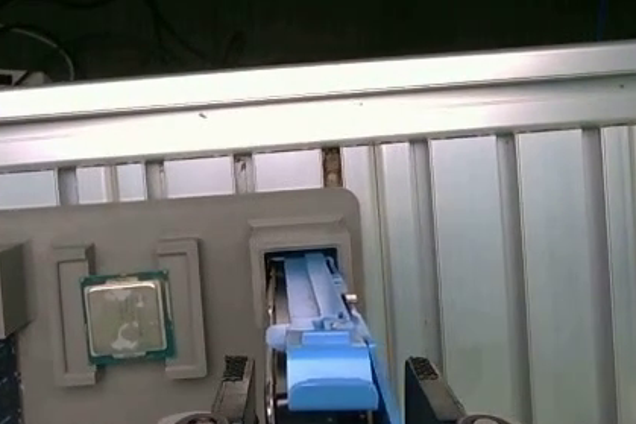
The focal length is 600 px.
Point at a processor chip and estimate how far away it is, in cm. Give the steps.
Location: (125, 307)
Opposite edges: (123, 276), (131, 358)
Size in the image = √((131 - 123)² + (358 - 276)²) = 82 px
Actual size ≈ 3.5 cm
Depth = focal length · actual size / size in the image = 600 · 3.5 / 82 = 25.6 cm
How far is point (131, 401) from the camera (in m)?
0.26
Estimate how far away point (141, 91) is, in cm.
27.0
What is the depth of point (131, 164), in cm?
27.1
